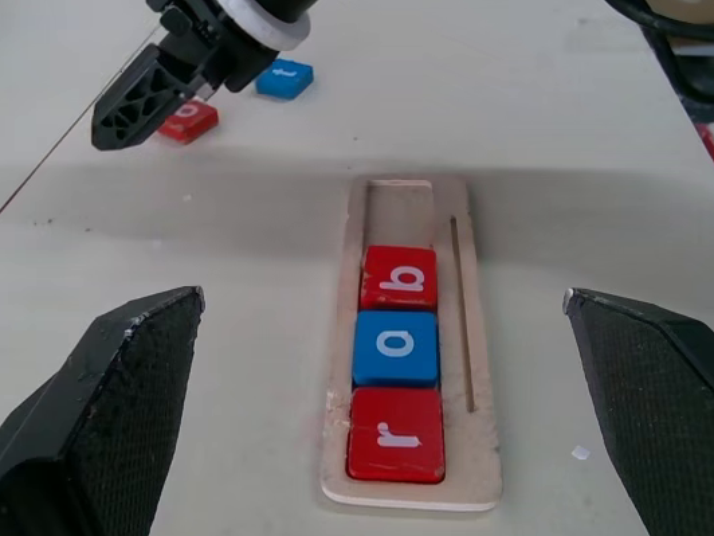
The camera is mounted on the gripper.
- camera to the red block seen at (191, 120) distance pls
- about 0.314 m
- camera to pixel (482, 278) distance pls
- about 0.236 m
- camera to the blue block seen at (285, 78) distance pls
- about 0.347 m
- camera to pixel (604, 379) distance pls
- about 0.090 m
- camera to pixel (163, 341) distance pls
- about 0.080 m
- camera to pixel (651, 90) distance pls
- about 0.343 m
